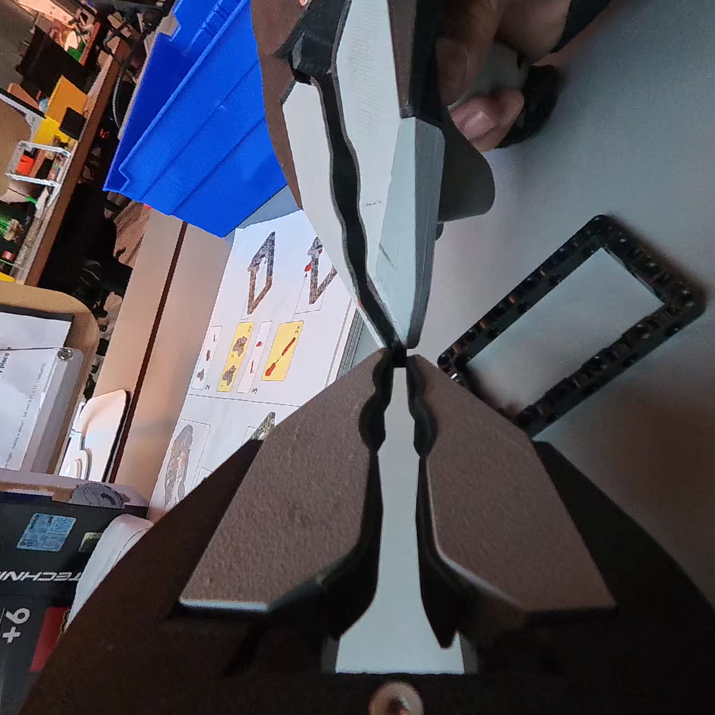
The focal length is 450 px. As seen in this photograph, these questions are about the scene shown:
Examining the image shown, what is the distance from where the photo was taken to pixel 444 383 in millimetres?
114

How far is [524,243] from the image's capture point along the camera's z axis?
19.8 cm

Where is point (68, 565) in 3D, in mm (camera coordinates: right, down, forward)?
(-206, 153, 338)

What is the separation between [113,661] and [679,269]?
7.14 inches

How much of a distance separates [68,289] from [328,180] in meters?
1.960

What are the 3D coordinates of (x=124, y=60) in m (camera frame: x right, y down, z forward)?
(-0.888, -1.155, 2.008)

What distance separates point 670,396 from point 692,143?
9.7cm

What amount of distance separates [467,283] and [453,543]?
0.163 meters

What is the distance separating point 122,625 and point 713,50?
0.818 ft

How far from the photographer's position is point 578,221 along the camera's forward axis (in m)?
0.182

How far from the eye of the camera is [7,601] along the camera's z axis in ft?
1.042

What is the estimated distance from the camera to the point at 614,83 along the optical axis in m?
0.195

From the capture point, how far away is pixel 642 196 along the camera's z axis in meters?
0.166

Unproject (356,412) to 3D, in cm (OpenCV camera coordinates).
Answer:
(0.1, 1.3, 10.3)

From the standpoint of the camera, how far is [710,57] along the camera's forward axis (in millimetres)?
166

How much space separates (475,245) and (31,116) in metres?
2.761

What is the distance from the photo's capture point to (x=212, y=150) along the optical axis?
379 mm

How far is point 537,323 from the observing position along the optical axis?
7.02 inches
